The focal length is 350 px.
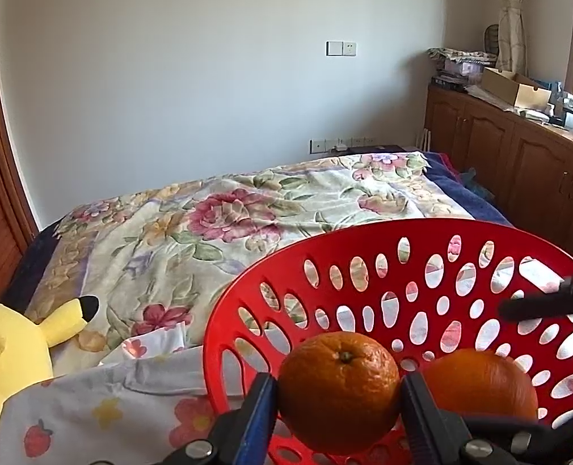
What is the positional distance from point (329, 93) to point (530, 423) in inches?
79.54

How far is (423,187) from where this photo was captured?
1.14 meters

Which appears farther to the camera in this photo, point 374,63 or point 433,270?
point 374,63

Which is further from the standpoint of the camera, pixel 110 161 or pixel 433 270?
pixel 110 161

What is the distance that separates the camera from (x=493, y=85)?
57.87 inches

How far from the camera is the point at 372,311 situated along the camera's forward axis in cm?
26.2

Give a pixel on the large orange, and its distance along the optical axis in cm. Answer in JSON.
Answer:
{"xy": [487, 385], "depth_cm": 13.8}

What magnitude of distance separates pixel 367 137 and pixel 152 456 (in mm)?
2127

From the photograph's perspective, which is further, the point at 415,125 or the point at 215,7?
the point at 415,125

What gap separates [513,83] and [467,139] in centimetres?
46.4

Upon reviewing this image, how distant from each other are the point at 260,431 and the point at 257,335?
111 millimetres

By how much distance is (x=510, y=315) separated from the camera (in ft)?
0.57

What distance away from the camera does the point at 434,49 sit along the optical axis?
1801mm

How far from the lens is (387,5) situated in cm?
164.9

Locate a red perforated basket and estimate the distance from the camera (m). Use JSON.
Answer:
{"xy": [458, 240], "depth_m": 0.253}

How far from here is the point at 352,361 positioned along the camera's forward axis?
0.340 ft

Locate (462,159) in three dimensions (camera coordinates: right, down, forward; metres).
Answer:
(0.983, -0.458, 1.799)

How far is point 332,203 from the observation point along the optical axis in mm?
1069

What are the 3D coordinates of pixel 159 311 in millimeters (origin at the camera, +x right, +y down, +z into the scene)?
(-279, 159, 705)
